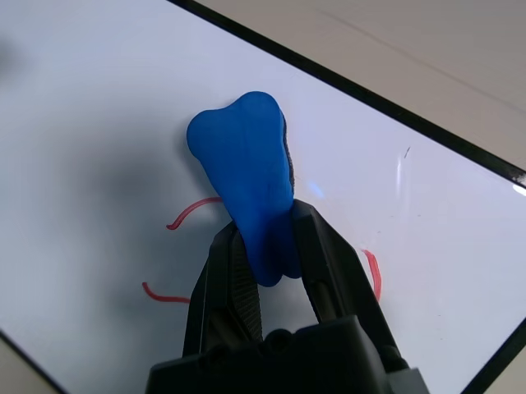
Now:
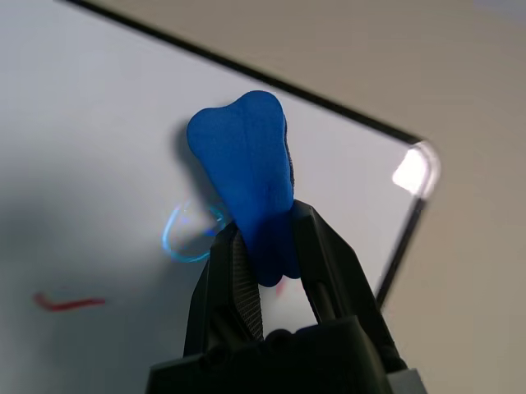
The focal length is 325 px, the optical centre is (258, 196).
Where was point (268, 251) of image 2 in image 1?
moved
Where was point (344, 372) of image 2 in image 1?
on the gripper
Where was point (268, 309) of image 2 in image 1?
hidden
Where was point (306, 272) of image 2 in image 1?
on the gripper
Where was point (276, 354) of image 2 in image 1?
on the gripper
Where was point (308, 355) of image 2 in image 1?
on the gripper
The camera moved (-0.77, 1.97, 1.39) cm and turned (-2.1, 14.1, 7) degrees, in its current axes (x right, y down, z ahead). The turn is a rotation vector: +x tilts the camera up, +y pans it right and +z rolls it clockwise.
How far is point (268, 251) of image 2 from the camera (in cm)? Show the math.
Match in image 1: it moved, so can't triangulate
Depth: about 13.4 cm
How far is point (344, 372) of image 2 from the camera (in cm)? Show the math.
Match in image 1: it moves with the camera, so can't triangulate
Depth: about 5.9 cm
